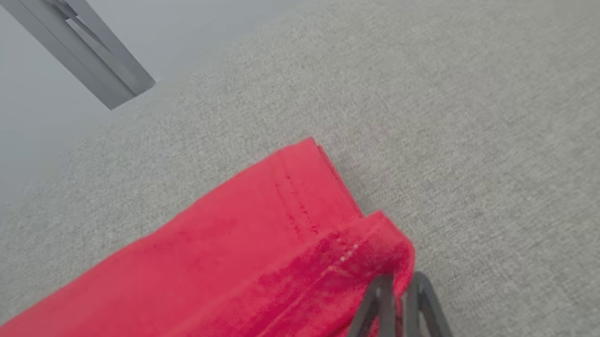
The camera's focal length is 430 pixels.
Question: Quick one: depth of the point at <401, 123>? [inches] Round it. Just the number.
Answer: 7

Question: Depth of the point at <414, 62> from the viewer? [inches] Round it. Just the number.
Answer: 8

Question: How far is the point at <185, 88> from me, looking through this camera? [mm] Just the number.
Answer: 294

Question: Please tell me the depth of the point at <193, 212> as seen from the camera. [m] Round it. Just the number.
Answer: 0.16

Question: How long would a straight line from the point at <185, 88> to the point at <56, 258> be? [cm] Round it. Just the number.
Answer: 12

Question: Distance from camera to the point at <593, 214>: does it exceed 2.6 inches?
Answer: yep

